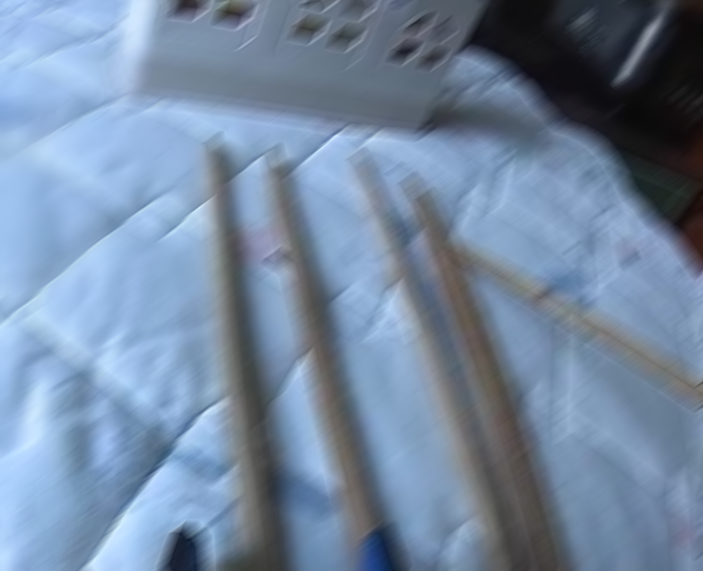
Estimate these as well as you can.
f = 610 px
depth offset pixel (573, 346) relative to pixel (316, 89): -6.1 cm.
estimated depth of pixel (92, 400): 14.9 cm.
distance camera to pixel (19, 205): 19.6 cm.
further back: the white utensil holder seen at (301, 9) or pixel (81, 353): The white utensil holder seen at (301, 9).
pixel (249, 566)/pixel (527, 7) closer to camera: Pixel (249, 566).
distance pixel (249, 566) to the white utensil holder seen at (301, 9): 26.2 cm.
